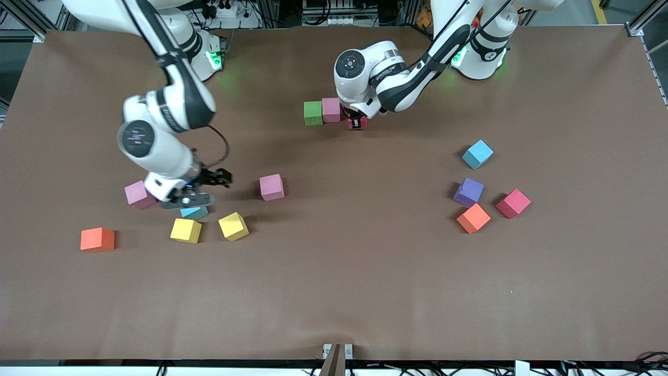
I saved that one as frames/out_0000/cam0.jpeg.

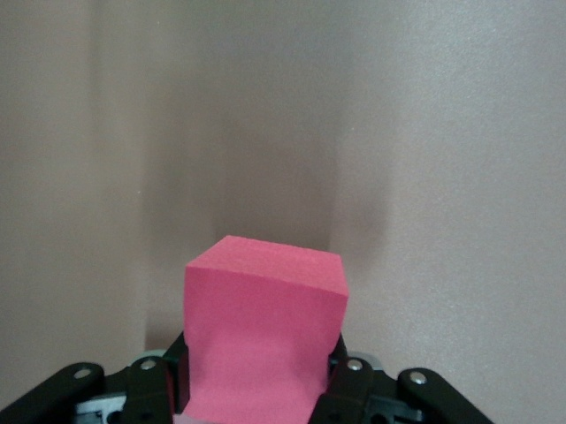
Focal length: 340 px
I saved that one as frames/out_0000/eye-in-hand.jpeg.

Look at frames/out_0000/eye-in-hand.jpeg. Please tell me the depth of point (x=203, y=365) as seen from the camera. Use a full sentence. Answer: The range from the camera to point (x=203, y=365) is 125 millimetres.
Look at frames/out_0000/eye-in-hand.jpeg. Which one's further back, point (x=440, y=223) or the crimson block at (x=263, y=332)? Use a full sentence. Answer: As for point (x=440, y=223) and the crimson block at (x=263, y=332), the farther away is point (x=440, y=223).
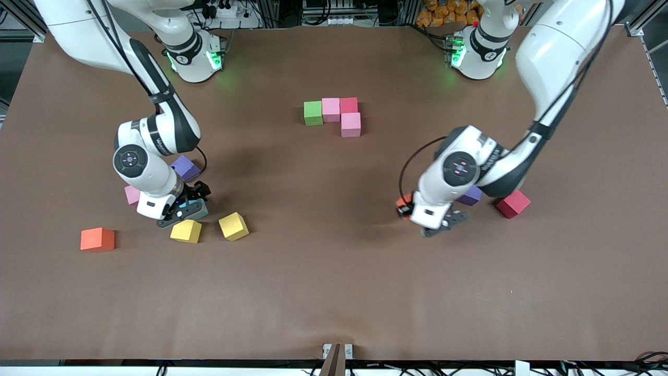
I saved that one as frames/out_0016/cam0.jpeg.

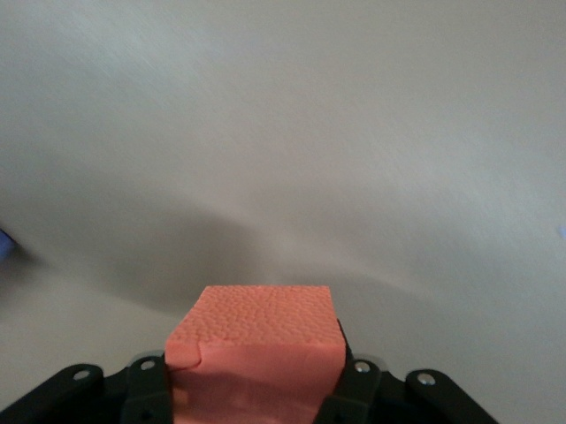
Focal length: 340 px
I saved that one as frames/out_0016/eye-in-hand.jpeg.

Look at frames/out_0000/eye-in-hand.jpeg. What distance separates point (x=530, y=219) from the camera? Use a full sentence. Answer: The camera depth at point (x=530, y=219) is 176 millimetres.
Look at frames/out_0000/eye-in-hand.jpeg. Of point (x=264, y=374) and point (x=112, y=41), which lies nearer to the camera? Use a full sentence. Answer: For point (x=264, y=374) versus point (x=112, y=41), closer to the camera is point (x=264, y=374).
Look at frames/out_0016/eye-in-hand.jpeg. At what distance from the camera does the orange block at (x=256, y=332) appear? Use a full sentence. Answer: The distance between the lens and the orange block at (x=256, y=332) is 117 millimetres.
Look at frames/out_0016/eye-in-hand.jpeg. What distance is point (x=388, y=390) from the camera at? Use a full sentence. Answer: The camera is separated from point (x=388, y=390) by 109 millimetres.
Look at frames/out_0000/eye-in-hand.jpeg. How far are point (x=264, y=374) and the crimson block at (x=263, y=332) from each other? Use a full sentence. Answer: Point (x=264, y=374) and the crimson block at (x=263, y=332) sit about 16 millimetres from each other.
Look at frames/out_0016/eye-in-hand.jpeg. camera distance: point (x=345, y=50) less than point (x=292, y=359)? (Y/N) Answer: N
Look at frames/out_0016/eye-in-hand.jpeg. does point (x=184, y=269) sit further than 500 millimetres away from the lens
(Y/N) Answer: N
